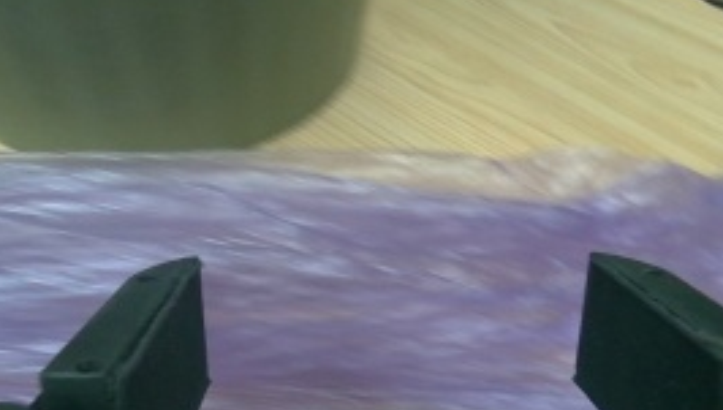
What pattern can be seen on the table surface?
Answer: It has a wood grain pattern of fine lines.
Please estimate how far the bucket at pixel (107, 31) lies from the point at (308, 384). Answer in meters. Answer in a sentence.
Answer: The 3D distance between the bucket at pixel (107, 31) and the point at (308, 384) comes to 0.106 m.
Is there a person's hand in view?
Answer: No, there isn't.
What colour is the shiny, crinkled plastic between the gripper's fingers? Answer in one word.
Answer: Purple
